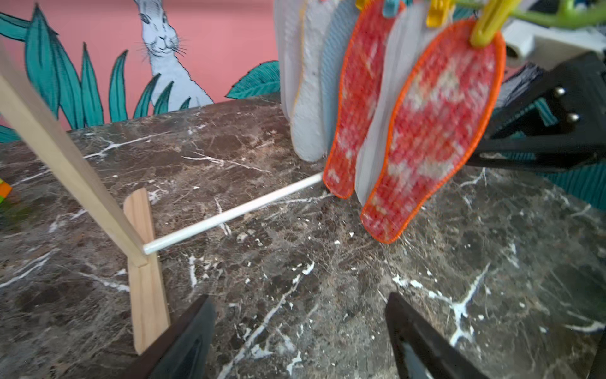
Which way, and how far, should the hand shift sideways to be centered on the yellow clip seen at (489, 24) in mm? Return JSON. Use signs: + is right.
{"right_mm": 131}

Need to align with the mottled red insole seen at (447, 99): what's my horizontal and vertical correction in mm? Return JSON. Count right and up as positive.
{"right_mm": 126, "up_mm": 67}

